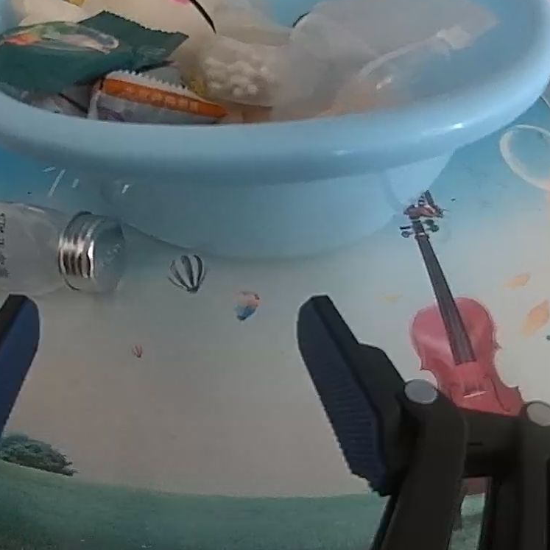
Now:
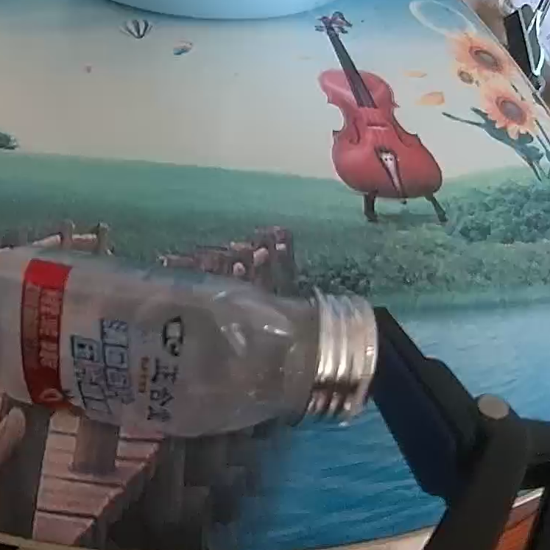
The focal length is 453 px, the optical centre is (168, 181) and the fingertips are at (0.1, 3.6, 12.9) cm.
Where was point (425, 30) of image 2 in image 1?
[524, 188]
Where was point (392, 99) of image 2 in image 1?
[493, 337]
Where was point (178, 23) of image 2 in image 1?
[240, 264]
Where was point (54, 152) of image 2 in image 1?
[115, 482]
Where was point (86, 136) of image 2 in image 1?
[149, 462]
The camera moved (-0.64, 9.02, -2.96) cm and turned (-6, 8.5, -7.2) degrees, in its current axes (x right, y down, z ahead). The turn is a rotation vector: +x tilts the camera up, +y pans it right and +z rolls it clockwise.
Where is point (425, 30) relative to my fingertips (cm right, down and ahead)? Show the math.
Same point in image 1: (524, 188)
Lens distortion: too large to triangulate
Depth ~ 21.7 cm
Right of the camera ~ 14.6 cm
Down from the camera ~ -8.6 cm
Offset = (right, down, depth) - fingertips = (14.6, -8.6, 21.7) - (0.1, 3.6, 12.9) = (14.5, -12.2, 8.8) cm
Is that point where the fingertips would close? no
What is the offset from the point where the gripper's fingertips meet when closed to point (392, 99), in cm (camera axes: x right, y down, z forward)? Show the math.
Same point in image 1: (493, 337)
Lens distortion: too large to triangulate
Depth ~ 17.5 cm
Right of the camera ~ 9.6 cm
Down from the camera ~ -3.5 cm
Offset = (right, down, depth) - fingertips = (9.6, -3.5, 17.5) - (0.1, 3.6, 12.9) = (9.5, -7.1, 4.6) cm
Is that point where the fingertips would close? no
